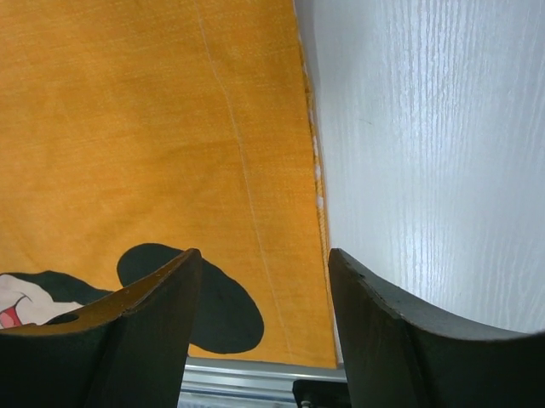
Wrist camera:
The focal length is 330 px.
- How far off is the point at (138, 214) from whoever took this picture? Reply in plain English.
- Along the camera's viewing axis, the point at (138, 214) is 260mm out.
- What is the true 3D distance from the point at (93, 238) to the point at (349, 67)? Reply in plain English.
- distance from the point at (93, 238) to the point at (349, 67) is roughly 249mm
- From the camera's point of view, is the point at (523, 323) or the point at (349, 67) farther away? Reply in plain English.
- Ranking the point at (349, 67) and the point at (523, 323) by depth, the farther comes out as the point at (523, 323).
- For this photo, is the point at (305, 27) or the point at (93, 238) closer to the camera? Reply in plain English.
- For the point at (305, 27) versus the point at (93, 238), closer to the camera is the point at (305, 27).
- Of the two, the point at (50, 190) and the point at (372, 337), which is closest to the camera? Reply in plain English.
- Comparing the point at (50, 190) with the point at (372, 337), the nearer to the camera is the point at (372, 337).
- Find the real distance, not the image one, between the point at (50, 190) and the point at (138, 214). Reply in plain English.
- The real-world distance between the point at (50, 190) and the point at (138, 214) is approximately 73mm.
